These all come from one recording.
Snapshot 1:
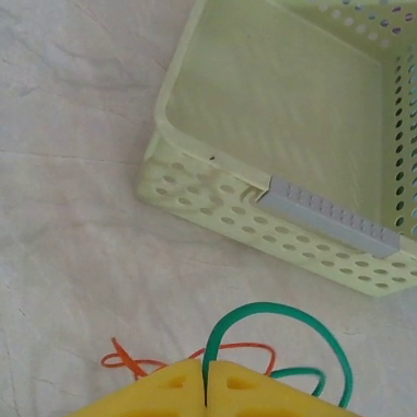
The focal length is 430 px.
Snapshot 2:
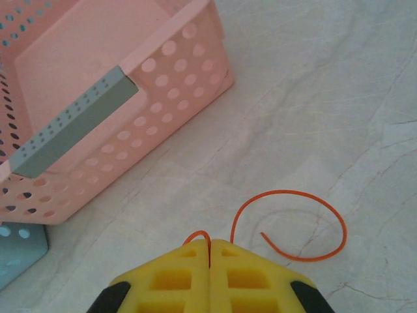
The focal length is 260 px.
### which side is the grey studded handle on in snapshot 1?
right

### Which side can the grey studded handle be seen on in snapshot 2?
left

